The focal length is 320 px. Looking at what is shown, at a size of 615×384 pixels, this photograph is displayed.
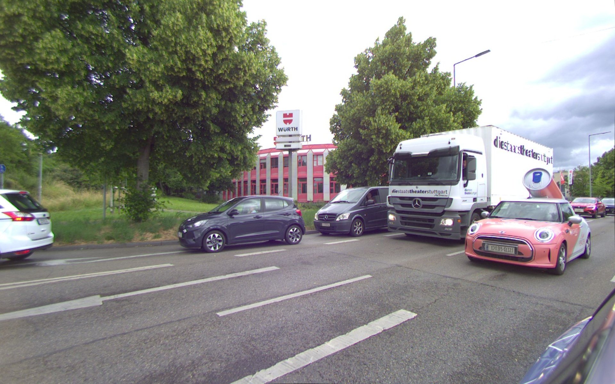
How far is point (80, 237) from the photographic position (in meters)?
10.2

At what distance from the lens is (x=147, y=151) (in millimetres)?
12121

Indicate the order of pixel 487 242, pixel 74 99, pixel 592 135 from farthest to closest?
1. pixel 592 135
2. pixel 74 99
3. pixel 487 242

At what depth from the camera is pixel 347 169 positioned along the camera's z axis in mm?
19143

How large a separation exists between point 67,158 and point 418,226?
12661 millimetres

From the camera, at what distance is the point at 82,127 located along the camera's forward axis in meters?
10.6

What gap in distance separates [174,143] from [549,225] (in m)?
10.9

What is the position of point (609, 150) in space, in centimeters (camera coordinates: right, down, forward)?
(5480, -647, 5686)

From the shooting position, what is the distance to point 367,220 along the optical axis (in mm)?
11775

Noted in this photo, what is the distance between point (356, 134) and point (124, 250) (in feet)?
48.2

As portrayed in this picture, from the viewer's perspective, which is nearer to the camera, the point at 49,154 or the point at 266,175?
the point at 49,154

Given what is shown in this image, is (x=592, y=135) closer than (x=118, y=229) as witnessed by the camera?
No

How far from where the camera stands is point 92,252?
8.59m

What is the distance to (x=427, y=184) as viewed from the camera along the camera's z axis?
9.64 m

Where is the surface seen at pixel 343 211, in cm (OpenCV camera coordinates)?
(144, 78, 1136)

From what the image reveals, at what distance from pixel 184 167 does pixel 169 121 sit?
268cm

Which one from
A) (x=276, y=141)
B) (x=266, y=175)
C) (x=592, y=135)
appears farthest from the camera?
(x=592, y=135)

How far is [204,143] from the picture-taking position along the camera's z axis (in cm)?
1140

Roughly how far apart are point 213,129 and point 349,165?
979 centimetres

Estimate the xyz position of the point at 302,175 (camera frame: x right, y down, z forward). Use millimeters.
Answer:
(-154, -1526, 40748)

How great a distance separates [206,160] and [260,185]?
31.8m

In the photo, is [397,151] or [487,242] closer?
[487,242]

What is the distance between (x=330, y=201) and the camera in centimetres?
1255
